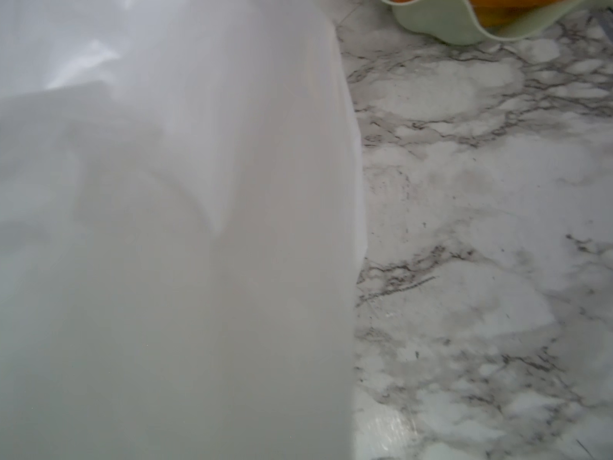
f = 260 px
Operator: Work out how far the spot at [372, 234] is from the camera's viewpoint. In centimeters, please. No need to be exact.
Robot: Approximately 21 cm.
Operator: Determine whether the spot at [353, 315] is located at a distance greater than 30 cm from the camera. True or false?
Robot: False.
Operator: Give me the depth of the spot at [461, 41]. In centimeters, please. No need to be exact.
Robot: Approximately 23 cm.
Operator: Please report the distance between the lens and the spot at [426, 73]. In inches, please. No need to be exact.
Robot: Approximately 10 in.
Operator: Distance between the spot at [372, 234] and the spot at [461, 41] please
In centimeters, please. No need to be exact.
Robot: Approximately 17 cm.
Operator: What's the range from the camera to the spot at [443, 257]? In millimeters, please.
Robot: Approximately 208 mm.
